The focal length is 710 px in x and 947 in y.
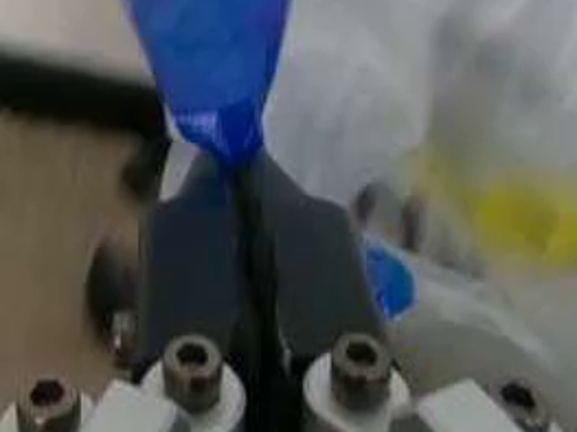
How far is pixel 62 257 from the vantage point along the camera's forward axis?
500 mm

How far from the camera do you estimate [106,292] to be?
19.73 inches

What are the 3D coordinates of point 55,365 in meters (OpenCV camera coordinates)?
(-0.154, 0.074, 0.460)

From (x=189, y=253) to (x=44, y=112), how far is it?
1.534 ft

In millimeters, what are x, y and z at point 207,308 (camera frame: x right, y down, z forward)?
(-12, 10, 101)

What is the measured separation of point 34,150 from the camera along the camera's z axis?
52.7 centimetres

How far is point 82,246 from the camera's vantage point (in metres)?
0.512

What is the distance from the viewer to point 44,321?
1.541 ft

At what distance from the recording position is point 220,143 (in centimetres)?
13.6

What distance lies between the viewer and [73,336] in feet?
1.564

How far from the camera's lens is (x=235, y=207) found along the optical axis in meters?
0.123

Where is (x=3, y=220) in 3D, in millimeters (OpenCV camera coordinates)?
(-203, 2, 487)

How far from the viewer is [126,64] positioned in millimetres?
542
